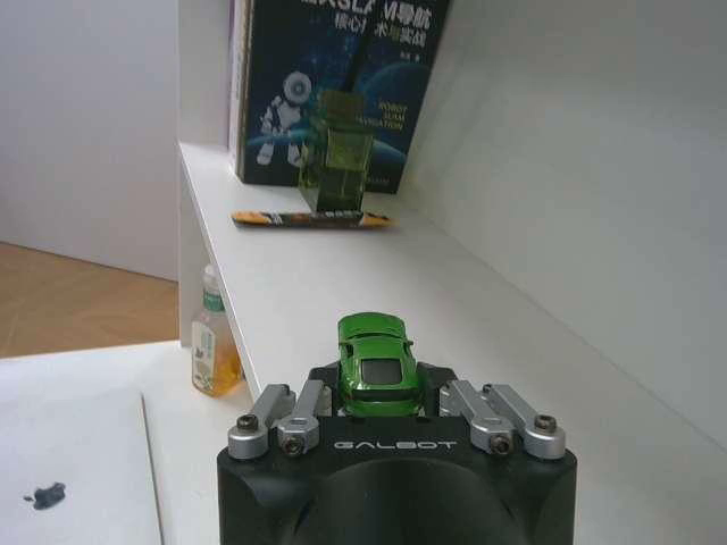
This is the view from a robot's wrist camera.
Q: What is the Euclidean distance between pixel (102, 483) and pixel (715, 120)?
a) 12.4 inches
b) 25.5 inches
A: b
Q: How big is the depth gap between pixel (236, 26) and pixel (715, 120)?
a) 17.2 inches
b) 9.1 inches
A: b
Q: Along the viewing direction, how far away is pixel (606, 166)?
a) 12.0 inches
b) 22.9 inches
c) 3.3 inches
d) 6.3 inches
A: a
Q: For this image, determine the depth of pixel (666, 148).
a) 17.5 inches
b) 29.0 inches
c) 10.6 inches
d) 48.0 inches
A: c
